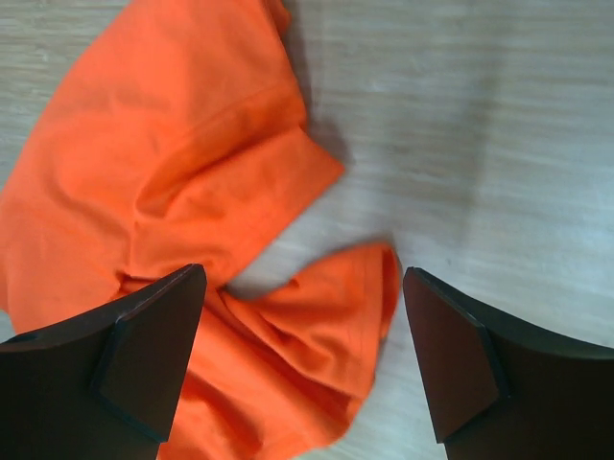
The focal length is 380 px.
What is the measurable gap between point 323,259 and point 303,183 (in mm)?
44

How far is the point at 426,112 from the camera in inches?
6.89

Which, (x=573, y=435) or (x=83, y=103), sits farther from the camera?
(x=83, y=103)

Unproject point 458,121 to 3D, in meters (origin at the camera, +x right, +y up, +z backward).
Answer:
(0.068, 0.050, -0.171)

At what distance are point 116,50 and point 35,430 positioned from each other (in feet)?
0.62

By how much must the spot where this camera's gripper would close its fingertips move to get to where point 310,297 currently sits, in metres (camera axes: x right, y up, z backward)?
(0.004, -0.021, -0.064)

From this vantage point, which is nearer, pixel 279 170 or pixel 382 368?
pixel 279 170

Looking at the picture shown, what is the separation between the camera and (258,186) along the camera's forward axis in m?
0.21

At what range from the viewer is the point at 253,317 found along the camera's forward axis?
0.23 m

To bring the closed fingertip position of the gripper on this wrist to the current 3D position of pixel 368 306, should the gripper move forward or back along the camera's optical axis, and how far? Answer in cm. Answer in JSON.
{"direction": "forward", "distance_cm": 4.1}

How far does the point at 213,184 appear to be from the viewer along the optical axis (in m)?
0.21

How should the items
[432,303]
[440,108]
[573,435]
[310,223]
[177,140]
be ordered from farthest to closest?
1. [310,223]
2. [177,140]
3. [440,108]
4. [432,303]
5. [573,435]

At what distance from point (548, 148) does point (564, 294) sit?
0.07 metres

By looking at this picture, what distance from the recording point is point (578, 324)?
0.577 ft

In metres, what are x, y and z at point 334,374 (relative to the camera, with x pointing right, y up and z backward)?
(0.014, -0.078, -0.203)

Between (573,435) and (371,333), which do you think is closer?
(573,435)

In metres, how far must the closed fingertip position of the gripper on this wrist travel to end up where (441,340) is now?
0.06

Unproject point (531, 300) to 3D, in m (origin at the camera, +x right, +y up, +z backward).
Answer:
(0.109, -0.035, -0.181)

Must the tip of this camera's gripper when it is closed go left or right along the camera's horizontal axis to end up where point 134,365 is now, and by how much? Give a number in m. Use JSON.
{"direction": "left", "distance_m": 0.040}

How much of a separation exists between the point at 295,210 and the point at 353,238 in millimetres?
36

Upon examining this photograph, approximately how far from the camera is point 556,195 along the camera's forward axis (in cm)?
16.4

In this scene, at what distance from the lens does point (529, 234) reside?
0.567 feet

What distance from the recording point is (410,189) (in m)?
0.19

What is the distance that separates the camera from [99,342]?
2.99 inches

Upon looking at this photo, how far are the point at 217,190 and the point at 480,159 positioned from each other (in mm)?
138

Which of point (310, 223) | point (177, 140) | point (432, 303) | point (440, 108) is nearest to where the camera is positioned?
point (432, 303)

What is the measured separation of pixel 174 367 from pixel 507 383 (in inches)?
3.70
